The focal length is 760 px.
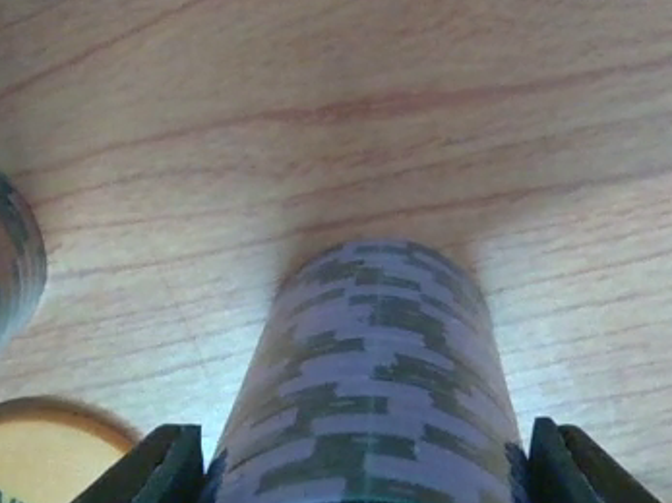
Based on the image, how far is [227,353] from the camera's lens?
14.0 cm

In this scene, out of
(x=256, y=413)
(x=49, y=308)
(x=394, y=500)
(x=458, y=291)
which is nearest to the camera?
(x=394, y=500)

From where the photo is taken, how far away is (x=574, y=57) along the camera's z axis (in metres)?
0.117

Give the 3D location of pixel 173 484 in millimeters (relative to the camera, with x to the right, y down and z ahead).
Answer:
(-17, 24, 82)

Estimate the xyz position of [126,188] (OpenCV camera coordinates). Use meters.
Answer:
(-0.036, -0.011, 0.131)

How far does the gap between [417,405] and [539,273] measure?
0.184 ft

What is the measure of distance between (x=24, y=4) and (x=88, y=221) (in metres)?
0.037

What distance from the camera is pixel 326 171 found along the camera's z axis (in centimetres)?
12.7

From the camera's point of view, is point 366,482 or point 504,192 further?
point 504,192

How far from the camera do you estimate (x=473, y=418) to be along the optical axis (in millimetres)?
85

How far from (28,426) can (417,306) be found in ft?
0.274

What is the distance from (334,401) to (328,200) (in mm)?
52

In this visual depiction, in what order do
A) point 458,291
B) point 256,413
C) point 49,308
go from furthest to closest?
point 49,308
point 458,291
point 256,413

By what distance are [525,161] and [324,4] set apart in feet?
0.136

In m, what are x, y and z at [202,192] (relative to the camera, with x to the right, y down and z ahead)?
(-0.023, -0.010, 0.130)

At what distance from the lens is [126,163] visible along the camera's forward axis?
0.129 meters

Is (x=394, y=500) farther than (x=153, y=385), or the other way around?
(x=153, y=385)

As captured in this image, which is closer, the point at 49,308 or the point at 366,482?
the point at 366,482

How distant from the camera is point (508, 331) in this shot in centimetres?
13.5

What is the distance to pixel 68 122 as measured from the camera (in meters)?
0.128

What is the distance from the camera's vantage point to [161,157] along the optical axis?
0.421 ft

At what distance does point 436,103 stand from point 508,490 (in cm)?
6.6

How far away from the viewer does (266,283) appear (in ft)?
0.442
